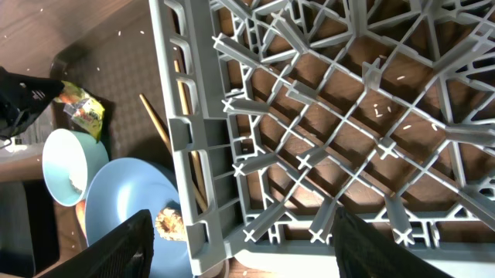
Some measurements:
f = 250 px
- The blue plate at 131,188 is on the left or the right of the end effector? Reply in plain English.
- Left, I think.
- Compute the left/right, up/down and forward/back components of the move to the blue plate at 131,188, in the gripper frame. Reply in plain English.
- In gripper coordinates, the offset from the fingertips to the blue plate at 131,188 is 16.8 cm left, 14.9 cm down and 23.1 cm forward.
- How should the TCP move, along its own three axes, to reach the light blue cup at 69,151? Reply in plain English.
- Go 29.3 cm left, 12.1 cm down and 29.2 cm forward.
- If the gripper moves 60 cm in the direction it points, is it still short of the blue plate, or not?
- no
